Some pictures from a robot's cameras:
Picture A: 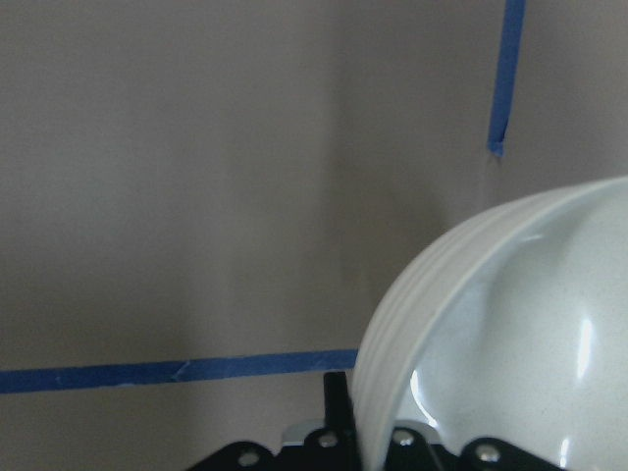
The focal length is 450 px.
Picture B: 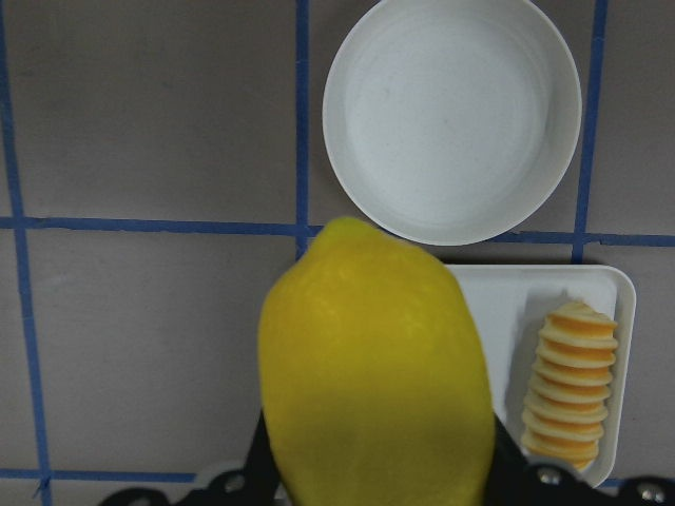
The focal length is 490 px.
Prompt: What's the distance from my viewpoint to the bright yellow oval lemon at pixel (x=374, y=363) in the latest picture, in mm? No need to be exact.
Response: ~131 millimeters.

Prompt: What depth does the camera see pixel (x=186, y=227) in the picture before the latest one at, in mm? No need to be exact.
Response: ~185 millimeters.

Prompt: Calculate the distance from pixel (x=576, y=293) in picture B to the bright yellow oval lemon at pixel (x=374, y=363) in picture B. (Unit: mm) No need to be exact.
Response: ~356 millimeters.

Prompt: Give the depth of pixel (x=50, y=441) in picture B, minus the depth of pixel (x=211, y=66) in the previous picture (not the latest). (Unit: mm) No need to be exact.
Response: 278 millimeters.

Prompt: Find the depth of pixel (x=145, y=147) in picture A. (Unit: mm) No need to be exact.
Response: ~176 millimeters.

